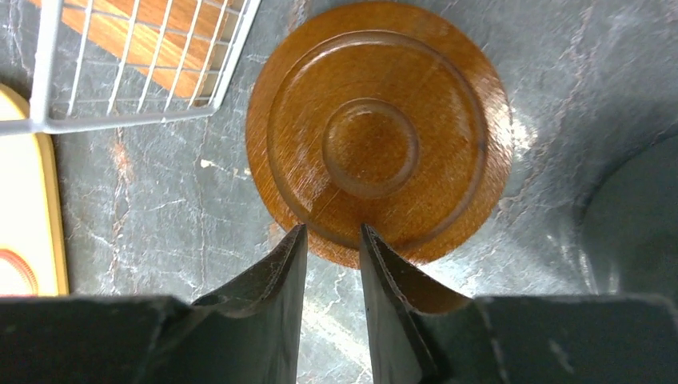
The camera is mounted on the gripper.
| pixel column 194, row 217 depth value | 19 centimetres |
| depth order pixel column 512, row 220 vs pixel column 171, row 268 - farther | pixel column 171, row 268 |
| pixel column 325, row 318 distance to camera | 18 centimetres |
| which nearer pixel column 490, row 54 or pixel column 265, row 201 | pixel column 490, row 54 |
